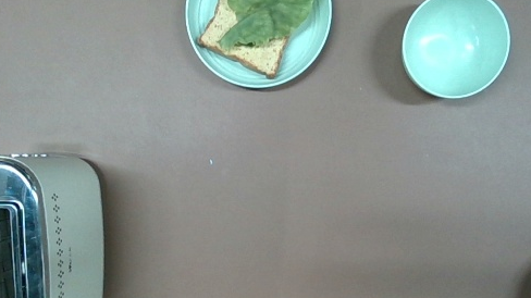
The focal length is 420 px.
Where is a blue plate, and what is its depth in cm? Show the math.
Position in the image: (305, 45)
Edge pixels: (186, 16), (331, 16)
Span in the image = 331 − 186 = 145 px
Physical span ≈ 19.7 cm
Distance from the camera = focal length × physical span / span in the image = 420 × 19.7 / 145 = 57.1 cm
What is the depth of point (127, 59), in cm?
60.6
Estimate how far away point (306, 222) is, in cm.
62.3
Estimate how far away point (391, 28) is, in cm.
58.3
